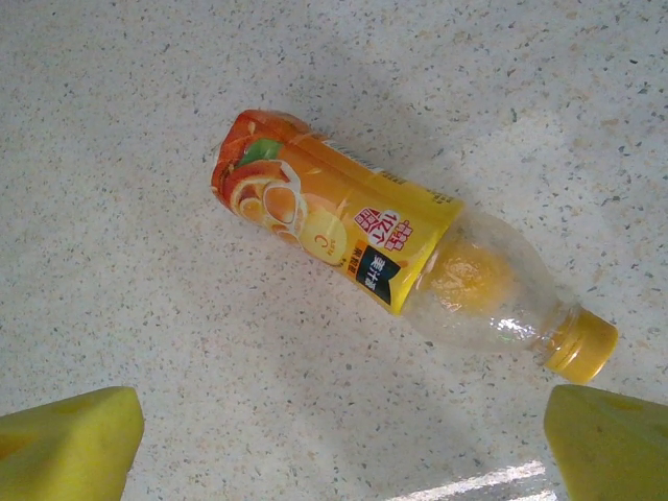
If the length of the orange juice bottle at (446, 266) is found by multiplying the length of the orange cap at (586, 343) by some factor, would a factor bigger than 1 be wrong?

No.

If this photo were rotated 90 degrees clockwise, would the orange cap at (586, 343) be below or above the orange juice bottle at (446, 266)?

Below.

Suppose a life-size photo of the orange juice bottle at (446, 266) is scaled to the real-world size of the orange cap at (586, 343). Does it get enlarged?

No.

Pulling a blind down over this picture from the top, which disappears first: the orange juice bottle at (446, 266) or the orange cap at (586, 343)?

The orange juice bottle.

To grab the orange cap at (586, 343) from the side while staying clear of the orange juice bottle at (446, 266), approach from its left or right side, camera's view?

Right.

